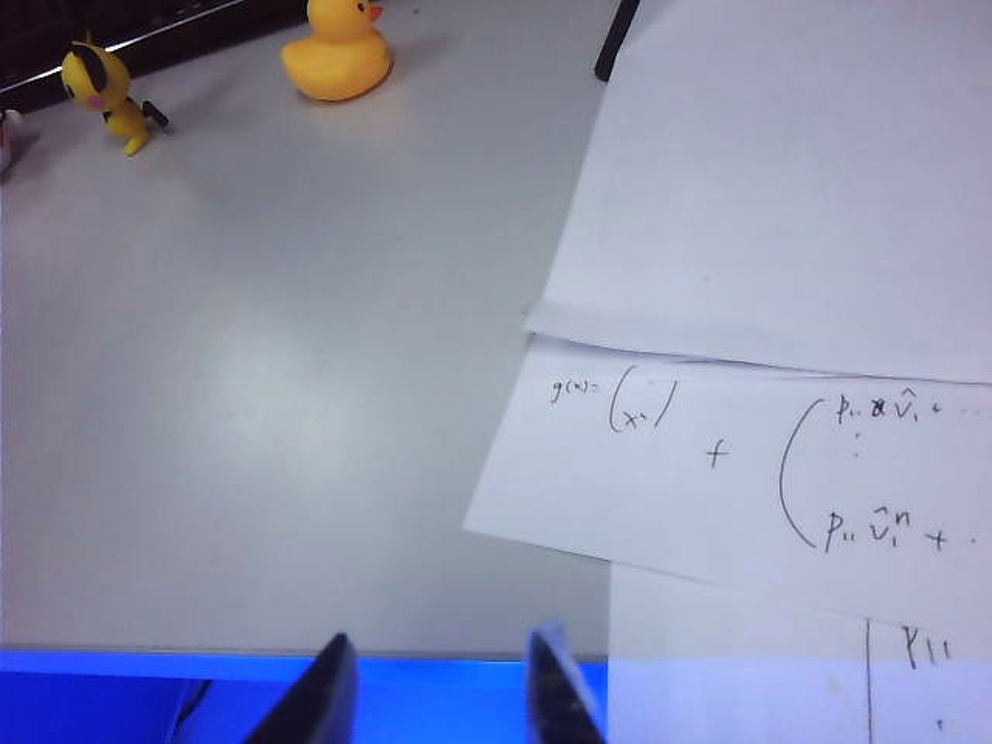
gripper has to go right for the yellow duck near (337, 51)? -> no
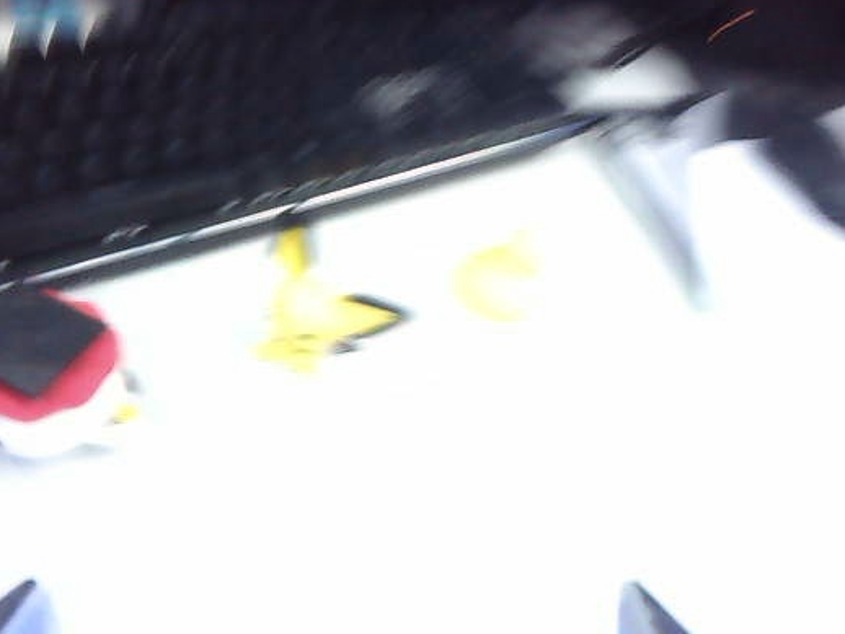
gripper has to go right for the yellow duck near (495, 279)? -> yes
